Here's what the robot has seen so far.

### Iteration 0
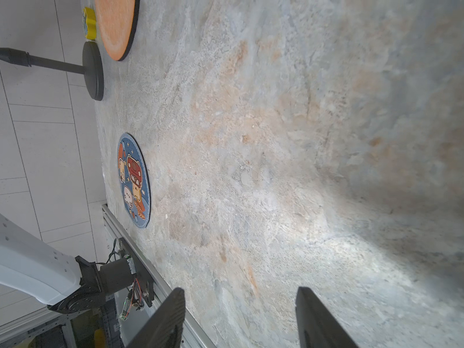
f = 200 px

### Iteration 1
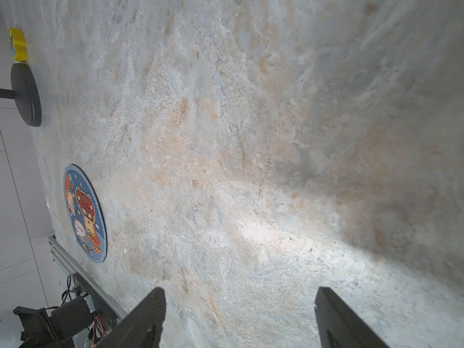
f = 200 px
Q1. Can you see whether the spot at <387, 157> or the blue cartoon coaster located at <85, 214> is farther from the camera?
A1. the blue cartoon coaster located at <85, 214>

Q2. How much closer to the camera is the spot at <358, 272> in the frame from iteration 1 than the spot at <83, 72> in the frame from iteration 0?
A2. 0.382 meters

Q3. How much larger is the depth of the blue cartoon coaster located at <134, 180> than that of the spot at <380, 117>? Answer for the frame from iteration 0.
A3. 0.306 meters

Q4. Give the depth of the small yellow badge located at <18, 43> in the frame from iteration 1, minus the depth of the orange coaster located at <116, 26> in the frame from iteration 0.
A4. 0.058 meters

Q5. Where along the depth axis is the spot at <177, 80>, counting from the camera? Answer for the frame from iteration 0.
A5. 0.237 meters

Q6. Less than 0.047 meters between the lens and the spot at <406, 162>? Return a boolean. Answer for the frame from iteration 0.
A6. false

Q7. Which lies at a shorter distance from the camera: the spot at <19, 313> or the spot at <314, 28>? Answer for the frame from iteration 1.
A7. the spot at <314, 28>

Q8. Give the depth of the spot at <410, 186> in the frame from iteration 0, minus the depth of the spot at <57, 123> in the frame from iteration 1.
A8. -0.297 meters

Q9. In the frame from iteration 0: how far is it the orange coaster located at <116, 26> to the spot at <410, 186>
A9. 0.448 meters

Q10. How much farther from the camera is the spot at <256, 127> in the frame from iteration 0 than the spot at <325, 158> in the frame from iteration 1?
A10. 0.047 meters

